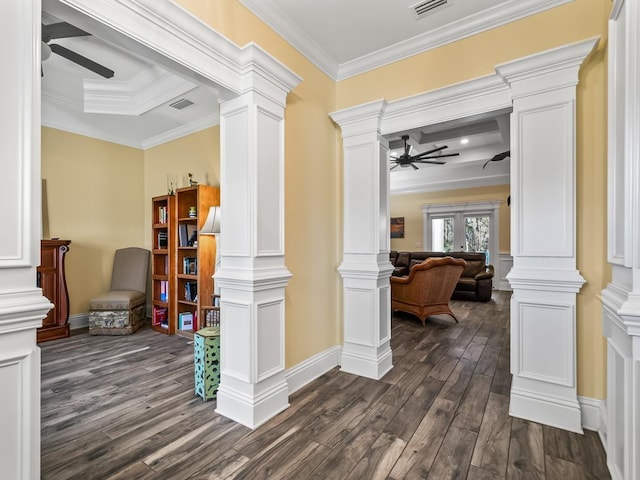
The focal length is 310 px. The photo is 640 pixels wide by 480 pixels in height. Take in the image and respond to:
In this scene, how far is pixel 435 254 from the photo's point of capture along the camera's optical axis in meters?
7.70

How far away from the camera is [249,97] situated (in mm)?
2102

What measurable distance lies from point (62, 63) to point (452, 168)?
25.9 feet

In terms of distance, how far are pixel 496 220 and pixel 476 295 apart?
270 centimetres

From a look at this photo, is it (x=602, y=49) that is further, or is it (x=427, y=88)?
(x=427, y=88)

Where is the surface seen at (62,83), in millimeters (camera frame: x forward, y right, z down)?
(3564, -2980, -1811)

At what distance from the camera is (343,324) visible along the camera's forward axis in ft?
10.00

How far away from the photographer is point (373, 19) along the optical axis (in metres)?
2.43

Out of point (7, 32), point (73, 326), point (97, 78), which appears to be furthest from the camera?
point (73, 326)

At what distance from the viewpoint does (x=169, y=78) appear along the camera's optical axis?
11.4ft

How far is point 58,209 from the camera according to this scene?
4129 mm

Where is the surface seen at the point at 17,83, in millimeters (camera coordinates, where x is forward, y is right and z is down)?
(1141, -1120, -580)

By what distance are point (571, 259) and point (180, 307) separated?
4237 millimetres

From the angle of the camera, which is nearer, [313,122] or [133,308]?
[313,122]

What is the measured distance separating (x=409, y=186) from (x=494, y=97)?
6.77 metres

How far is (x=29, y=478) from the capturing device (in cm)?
114

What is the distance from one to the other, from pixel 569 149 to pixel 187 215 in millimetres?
4163

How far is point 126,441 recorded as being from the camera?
1.89 meters

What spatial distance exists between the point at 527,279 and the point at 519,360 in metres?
0.58

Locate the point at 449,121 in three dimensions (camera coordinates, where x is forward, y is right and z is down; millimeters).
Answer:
(2580, 1085, -993)

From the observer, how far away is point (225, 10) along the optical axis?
205 cm

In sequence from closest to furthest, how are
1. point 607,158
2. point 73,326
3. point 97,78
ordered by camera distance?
point 607,158, point 97,78, point 73,326

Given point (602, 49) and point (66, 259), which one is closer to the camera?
point (602, 49)
